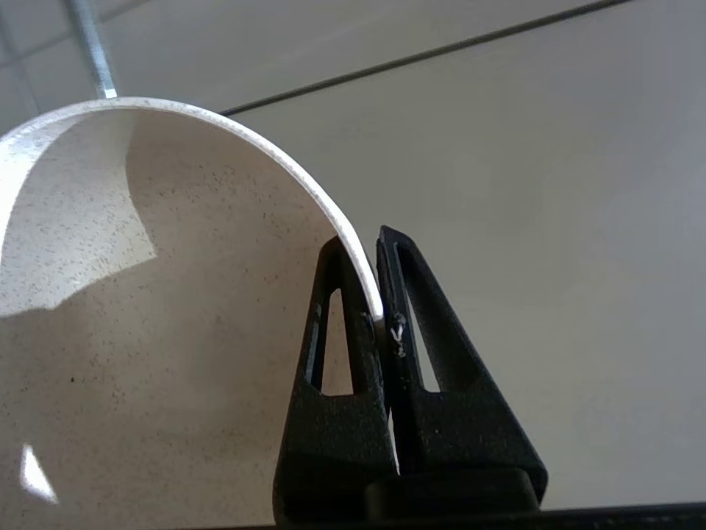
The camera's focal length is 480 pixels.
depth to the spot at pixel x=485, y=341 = 25.4 cm.
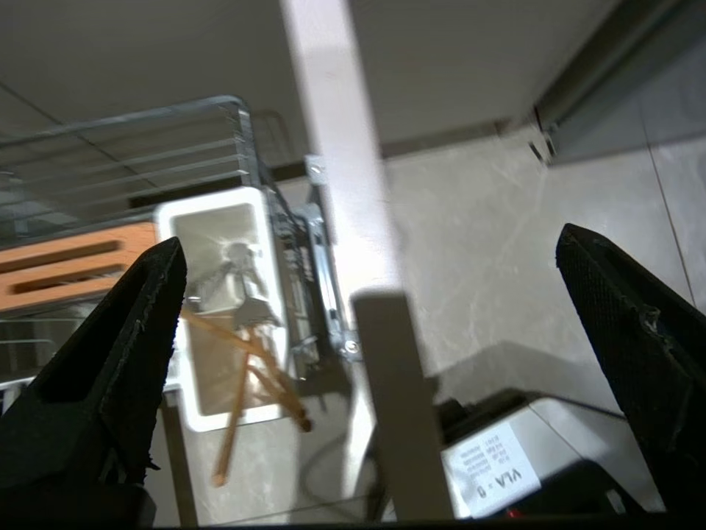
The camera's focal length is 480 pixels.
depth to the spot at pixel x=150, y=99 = 52.8 cm.
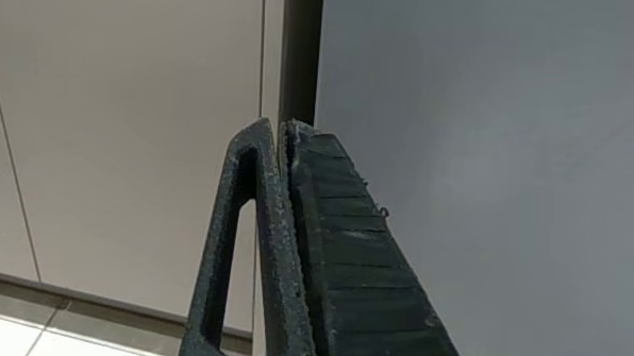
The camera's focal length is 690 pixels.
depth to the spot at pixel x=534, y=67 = 52.2 cm.
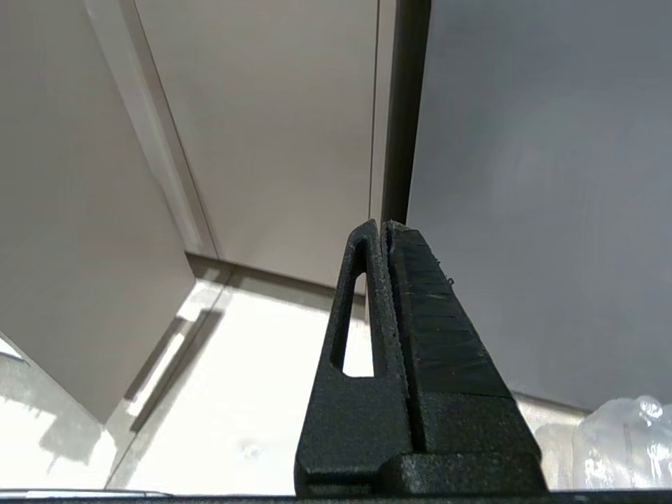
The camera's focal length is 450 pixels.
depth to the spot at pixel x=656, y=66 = 35.6 cm.
